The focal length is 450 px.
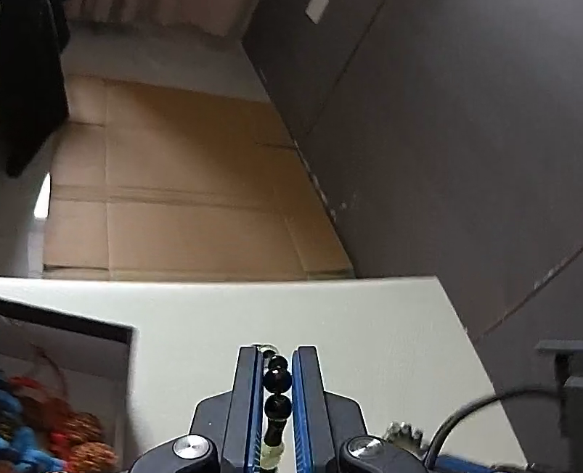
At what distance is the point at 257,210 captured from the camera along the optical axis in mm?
1063

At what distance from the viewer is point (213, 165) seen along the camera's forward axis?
111.3 cm

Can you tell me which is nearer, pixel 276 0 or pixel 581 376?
pixel 581 376

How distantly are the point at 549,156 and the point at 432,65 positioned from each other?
13.47 inches

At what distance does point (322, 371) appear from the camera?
0.295 m

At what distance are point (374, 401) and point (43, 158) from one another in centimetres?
90.5

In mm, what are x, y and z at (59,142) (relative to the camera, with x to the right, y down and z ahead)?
(-545, -225, 941)

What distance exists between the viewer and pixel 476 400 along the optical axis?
30.0 centimetres

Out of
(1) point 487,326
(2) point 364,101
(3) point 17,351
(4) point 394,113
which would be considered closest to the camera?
(3) point 17,351

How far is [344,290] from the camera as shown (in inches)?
13.90

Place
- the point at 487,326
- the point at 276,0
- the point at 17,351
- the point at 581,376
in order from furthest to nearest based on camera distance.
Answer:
the point at 276,0, the point at 487,326, the point at 17,351, the point at 581,376

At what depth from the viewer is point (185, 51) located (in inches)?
57.81

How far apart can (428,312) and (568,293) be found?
390 mm

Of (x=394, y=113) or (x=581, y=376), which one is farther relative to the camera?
(x=394, y=113)

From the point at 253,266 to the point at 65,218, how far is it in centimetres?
40.7

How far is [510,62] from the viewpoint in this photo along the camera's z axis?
0.697 m

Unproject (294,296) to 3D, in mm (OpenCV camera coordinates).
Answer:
(2, 44, 328)

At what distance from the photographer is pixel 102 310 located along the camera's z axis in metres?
0.254

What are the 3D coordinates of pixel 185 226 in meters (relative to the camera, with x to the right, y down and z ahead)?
(-0.226, -0.021, 0.939)

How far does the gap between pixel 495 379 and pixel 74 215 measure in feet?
2.837

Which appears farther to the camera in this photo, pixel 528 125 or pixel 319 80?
pixel 319 80

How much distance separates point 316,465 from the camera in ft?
0.247

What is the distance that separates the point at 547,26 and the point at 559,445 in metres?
0.703
